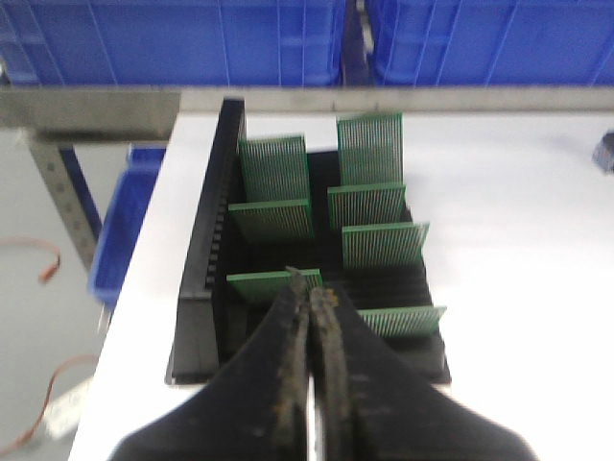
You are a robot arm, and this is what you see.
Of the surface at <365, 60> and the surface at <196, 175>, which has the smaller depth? the surface at <196, 175>
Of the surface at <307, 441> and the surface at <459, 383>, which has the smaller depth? the surface at <307, 441>
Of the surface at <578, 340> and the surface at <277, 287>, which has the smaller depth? the surface at <277, 287>
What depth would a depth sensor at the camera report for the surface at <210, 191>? 36.1 centimetres
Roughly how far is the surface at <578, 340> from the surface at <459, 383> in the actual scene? 10.9 centimetres
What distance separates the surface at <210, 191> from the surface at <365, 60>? 37.6 centimetres
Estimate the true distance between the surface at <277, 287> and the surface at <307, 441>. 24.5 centimetres
